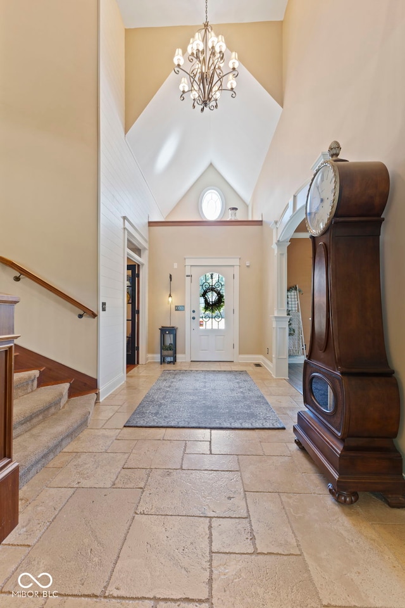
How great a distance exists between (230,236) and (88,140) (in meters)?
3.18

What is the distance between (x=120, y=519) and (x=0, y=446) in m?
0.72

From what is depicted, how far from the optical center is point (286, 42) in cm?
394

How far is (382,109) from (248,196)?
605cm

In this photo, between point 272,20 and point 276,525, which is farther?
point 272,20

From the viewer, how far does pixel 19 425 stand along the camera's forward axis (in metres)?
2.05

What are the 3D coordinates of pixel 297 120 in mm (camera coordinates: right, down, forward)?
(1222, -2366, 3475)

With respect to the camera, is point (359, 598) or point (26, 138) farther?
point (26, 138)

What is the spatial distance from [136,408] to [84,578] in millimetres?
1944

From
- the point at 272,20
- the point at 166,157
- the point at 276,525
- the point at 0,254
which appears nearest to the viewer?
the point at 276,525

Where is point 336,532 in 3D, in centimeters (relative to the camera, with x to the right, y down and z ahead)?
(67, 113, 134)

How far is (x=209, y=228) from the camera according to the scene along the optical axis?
224 inches

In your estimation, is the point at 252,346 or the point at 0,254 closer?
the point at 0,254

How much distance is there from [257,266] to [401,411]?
4312 millimetres

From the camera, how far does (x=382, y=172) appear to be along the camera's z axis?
64.2 inches

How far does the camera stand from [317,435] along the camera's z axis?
1818mm

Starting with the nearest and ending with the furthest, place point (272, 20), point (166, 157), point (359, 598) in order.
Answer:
point (359, 598) → point (272, 20) → point (166, 157)

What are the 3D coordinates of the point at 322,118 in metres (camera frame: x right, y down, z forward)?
(1.20, -1.86, 2.70)

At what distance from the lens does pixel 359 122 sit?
204 centimetres

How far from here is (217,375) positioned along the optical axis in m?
4.50

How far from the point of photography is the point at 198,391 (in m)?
3.66

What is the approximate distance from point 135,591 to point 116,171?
13.6 ft

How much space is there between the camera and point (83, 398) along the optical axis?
3.01 m
